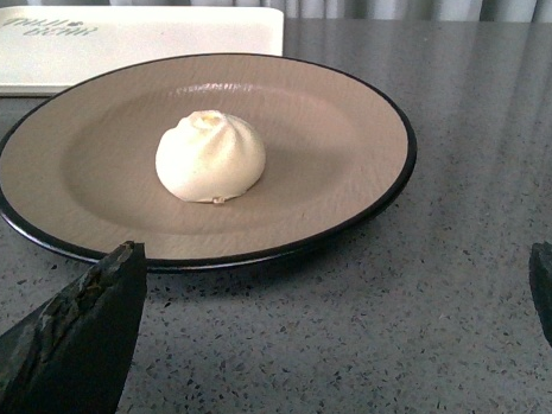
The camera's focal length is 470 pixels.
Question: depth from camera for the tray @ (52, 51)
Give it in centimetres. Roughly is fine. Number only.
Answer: 52

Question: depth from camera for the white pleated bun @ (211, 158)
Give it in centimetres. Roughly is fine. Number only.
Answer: 24

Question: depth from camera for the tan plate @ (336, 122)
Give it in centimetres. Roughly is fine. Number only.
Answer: 30

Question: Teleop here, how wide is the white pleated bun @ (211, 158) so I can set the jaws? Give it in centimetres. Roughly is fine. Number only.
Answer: 6

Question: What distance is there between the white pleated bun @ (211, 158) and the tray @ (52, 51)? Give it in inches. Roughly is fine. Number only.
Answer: 15

